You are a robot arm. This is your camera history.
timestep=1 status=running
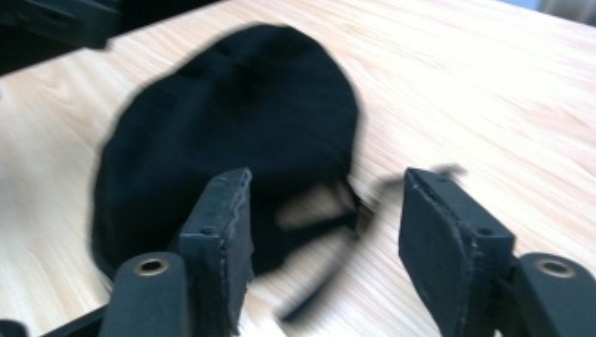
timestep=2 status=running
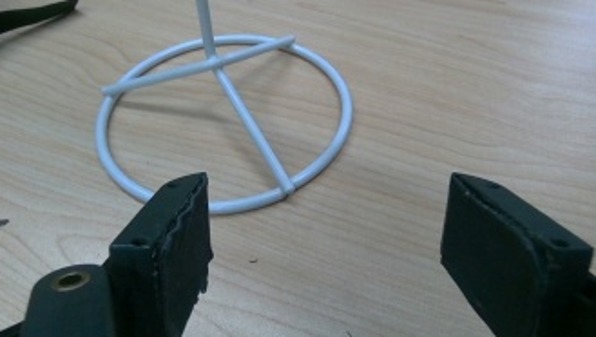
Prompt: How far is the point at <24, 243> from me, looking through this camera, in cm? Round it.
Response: 16 cm

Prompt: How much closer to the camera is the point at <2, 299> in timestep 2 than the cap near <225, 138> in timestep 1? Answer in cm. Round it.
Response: 8 cm

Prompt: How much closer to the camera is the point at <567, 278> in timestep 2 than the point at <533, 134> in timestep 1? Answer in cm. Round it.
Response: 23 cm

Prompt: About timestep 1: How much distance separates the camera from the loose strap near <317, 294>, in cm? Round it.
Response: 21 cm

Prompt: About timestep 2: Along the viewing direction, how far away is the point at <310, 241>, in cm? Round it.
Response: 16 cm

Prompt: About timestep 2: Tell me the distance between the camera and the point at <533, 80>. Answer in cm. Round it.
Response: 23 cm

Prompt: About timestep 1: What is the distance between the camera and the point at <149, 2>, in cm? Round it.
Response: 53 cm

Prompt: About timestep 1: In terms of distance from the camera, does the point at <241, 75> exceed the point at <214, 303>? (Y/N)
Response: Y

